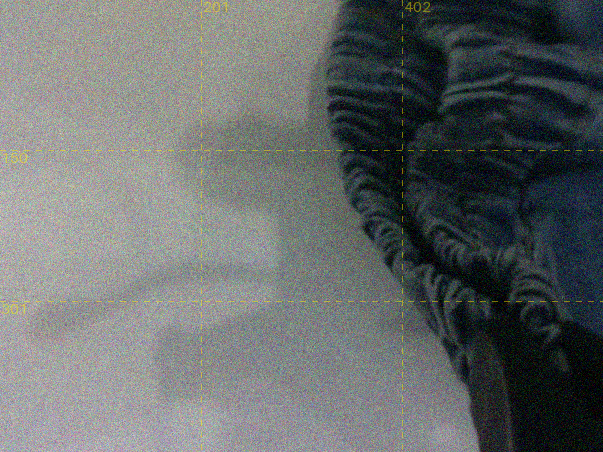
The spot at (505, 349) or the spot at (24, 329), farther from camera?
Looking at the spot at (505, 349) and the spot at (24, 329), the one further back is the spot at (24, 329).

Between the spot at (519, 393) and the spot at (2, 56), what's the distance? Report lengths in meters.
The real-world distance between the spot at (519, 393) and the spot at (2, 56) is approximately 0.264 m.

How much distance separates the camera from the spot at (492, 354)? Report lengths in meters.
In this image, the depth of the spot at (492, 354) is roughly 0.112 m.

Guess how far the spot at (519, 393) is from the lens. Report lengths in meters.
Measured from the camera, the spot at (519, 393) is 0.096 m away.

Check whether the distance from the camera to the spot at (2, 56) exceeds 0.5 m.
no

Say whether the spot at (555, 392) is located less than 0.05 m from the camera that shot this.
no

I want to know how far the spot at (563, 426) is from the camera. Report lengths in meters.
The z-distance from the camera to the spot at (563, 426) is 0.086 m.

